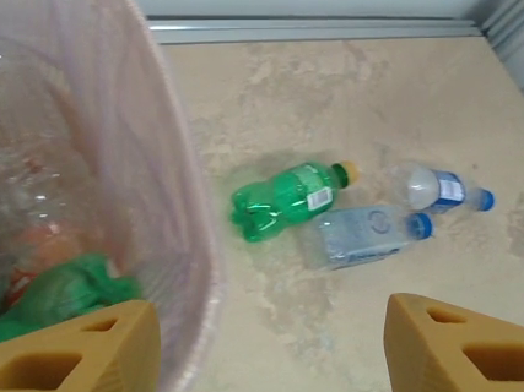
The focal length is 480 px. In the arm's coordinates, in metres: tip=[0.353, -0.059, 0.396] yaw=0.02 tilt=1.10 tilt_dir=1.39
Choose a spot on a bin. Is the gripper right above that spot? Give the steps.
Bin: at (177, 171)
Spot straight below the gripper: (180, 376)
Error right in the image ≈ -0.007 m
Error up in the image ≈ 0.081 m
Image right, in the arm's axes = (cos(yaw), sin(yaw)) = (cos(0.02), sin(0.02)) = (1.000, 0.020)
Image up, in the arm's axes = (-sin(yaw), cos(yaw)) = (-0.020, 1.000)
Move = error right × image right + error up × image up = -0.007 × (1.000, 0.020) + 0.081 × (-0.020, 1.000) = (-0.009, 0.081) m
Goal = tip + move = (0.353, -0.059) + (-0.009, 0.081) = (0.344, 0.022) m
Length of the move = √((-0.009)² + 0.081²) = 0.081 m
Lined up (within 0.02 m)? 0.081 ≥ 0.02, so no
